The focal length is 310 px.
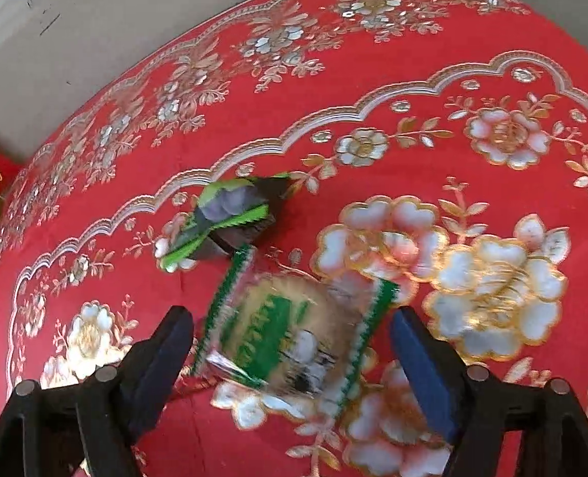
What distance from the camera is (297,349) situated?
0.110 m

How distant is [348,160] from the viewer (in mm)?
165

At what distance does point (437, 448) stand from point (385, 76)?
21.0cm

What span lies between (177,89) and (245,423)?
0.294 metres

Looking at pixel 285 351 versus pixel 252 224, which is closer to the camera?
pixel 285 351

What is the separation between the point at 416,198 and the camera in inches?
5.56

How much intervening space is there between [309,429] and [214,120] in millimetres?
217

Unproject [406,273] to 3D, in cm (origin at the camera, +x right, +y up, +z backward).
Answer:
(4.8, -1.5, -12.9)

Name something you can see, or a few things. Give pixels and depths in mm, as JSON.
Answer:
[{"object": "green-and-black wrapper", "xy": [228, 218], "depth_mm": 132}]

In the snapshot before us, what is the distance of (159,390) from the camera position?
0.251ft

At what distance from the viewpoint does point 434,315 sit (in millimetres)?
117

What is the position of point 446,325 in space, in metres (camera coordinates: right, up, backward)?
(0.062, -0.036, -0.114)

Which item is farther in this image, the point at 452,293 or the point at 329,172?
the point at 329,172

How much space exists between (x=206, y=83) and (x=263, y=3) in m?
0.165

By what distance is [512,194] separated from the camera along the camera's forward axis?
12.2 cm

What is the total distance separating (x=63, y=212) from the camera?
26.9 cm

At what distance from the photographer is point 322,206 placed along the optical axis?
159mm
